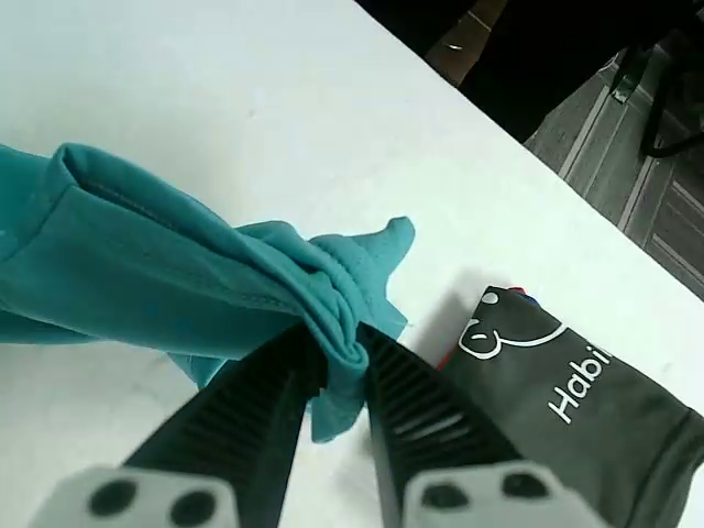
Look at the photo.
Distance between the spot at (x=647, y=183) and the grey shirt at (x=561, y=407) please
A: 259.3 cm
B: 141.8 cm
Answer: B
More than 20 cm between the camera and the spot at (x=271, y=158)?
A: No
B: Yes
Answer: B
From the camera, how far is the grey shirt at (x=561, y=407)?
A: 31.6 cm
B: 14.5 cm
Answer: A
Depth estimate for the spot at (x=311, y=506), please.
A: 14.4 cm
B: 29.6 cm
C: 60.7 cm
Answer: B
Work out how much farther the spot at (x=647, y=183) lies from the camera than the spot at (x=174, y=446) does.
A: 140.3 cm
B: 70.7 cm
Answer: A
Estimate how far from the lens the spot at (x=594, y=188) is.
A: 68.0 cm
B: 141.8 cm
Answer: B
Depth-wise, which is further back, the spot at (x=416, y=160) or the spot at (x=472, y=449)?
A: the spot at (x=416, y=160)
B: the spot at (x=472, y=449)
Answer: A
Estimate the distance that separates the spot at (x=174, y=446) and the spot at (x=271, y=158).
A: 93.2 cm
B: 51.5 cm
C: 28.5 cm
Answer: C
